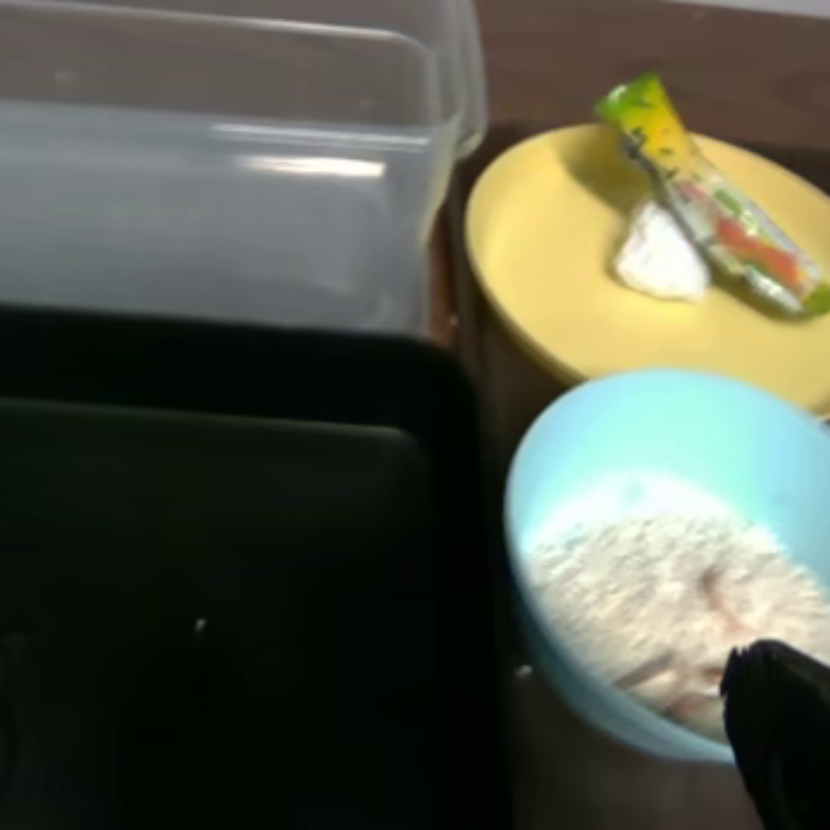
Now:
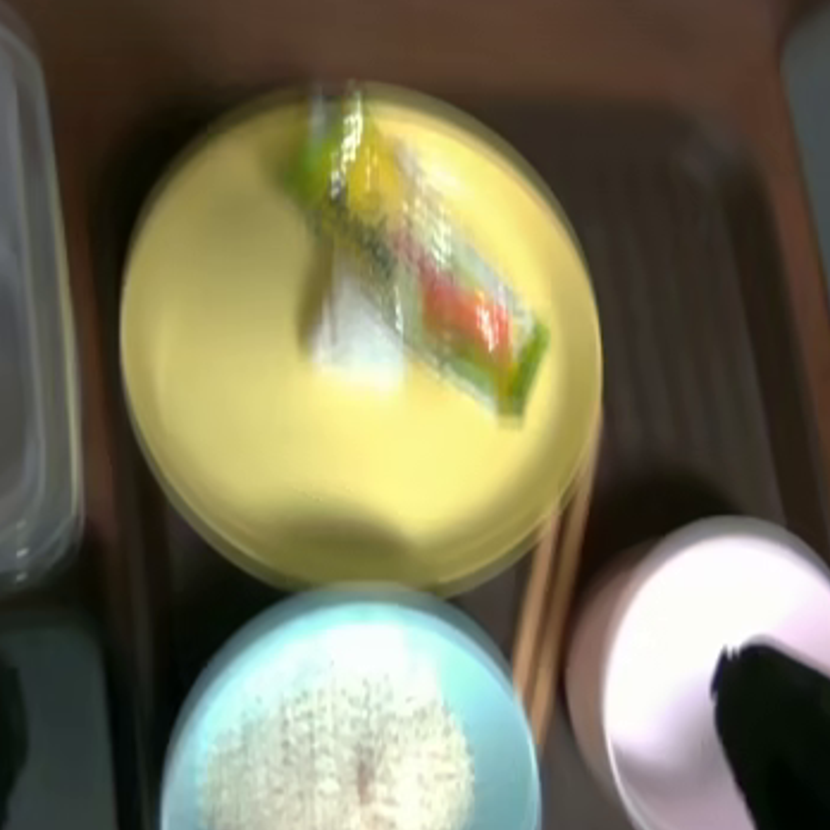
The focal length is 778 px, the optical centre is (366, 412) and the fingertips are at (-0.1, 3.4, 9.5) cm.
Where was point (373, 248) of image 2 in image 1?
[669, 183]
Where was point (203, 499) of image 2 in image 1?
[532, 330]
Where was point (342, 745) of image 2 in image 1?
[679, 561]
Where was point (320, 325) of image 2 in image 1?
[627, 244]
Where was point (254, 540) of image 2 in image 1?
[576, 360]
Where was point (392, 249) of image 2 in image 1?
[685, 191]
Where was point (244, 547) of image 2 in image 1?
[567, 361]
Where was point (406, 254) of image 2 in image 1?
[698, 196]
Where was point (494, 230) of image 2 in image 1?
[775, 214]
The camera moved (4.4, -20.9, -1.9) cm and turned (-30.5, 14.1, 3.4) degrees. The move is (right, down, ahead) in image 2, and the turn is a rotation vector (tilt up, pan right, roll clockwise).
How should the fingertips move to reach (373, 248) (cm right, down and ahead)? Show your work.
Match in image 1: (669, 183)
Lens distortion: small
Without the rotation = (669, 183) rotated by (30.5, -14.1, -3.4) degrees = (500, -394)
Shift in y = -394 - 248 = -642 px
Pixels from centre = -394 - 412 = -806 px
Depth = (focal length · move down - pixels from centre · move ahead) / shift = (778 · (-20.9) - (-806) · (-1.9)) / (-642) = (-16260.2 - 1531.4) / (-642) = -17791.6 / (-642) = 27.7 cm
Right of the camera = (x - centre x) · depth / focal length = (373 - 366) · 27.7 / 778 = 0.2 cm
Down from the camera = (y - centre y) · depth / focal length = (248 - 412) · 27.7 / 778 = -5.8 cm
From the fingertips = (right, down, depth) - fingertips = (0.2, -5.8, 27.7) - (-0.1, 3.4, 9.5) = (0.3, -9.2, 18.2) cm
Is that point where the fingertips would close? no
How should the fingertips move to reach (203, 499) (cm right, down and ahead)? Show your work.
Match in image 1: (532, 330)
Lens distortion: small
Without the rotation = (532, 330) rotated by (30.5, -14.1, -3.4) degrees = (328, -164)
Shift in y = -164 - 499 = -663 px
Pixels from centre = -164 - 412 = -576 px
Depth = (focal length · move down - pixels from centre · move ahead) / shift = (778 · (-20.9) - (-576) · (-1.9)) / (-663) = (-16260.2 - 1094.4) / (-663) = -17354.6 / (-663) = 26.2 cm
Right of the camera = (x - centre x) · depth / focal length = (203 - 366) · 26.2 / 778 = -5.5 cm
Down from the camera = (y - centre y) · depth / focal length = (499 - 412) · 26.2 / 778 = 2.9 cm
From the fingertips = (right, down, depth) - fingertips = (-5.5, 2.9, 26.2) - (-0.1, 3.4, 9.5) = (-5.4, -0.5, 16.7) cm
Is that point where the fingertips would close? no
